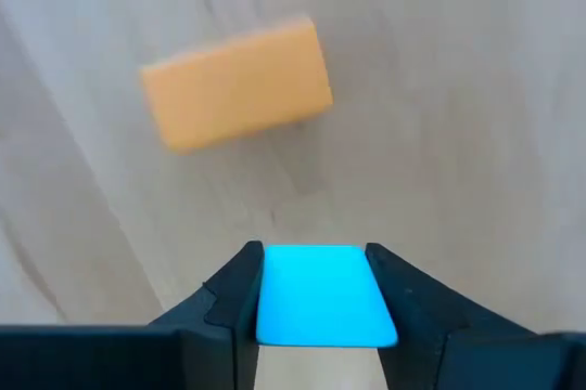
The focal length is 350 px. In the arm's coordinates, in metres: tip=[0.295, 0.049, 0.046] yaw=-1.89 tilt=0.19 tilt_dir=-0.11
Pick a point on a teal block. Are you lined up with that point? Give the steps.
Teal block: pixel (314, 298)
Spot straight below the gripper: (317, 259)
Gap right in the picture ≈ -0.002 m
Gap up in the picture ≈ 0.002 m
Picture right, in the arm's axes = (cos(yaw), sin(yaw)) = (cos(-1.89), sin(-1.89)) = (-0.314, -0.949)
Picture up, in the arm's axes = (-sin(yaw), cos(yaw)) = (0.949, -0.314)
Move = gap right × picture right + gap up × picture up = -0.002 × (-0.314, -0.949) + 0.002 × (0.949, -0.314) = (0.003, 0.001) m
Target = tip + move = (0.295, 0.049) + (0.003, 0.001) = (0.298, 0.050) m
Distance to move = √(0.003² + 0.001²) = 0.003 m
Lined up (within 0.02 m)? 0.003 < 0.02, so yes
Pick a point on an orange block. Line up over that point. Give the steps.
Orange block: pixel (237, 82)
Spot straight below the gripper: (317, 259)
Gap right in the picture ≈ -0.027 m
Gap up in the picture ≈ 0.056 m
Picture right, in the arm's axes = (cos(yaw), sin(yaw)) = (cos(-1.89), sin(-1.89)) = (-0.314, -0.949)
Picture up, in the arm's axes = (-sin(yaw), cos(yaw)) = (0.949, -0.314)
Move = gap right × picture right + gap up × picture up = -0.027 × (-0.314, -0.949) + 0.056 × (0.949, -0.314) = (0.062, 0.008) m
Target = tip + move = (0.295, 0.049) + (0.062, 0.008) = (0.357, 0.057) m
Distance to move = √(0.062² + 0.008²) = 0.063 m
Lined up before moving (within 0.02 m)? 0.063 ≥ 0.02, so no
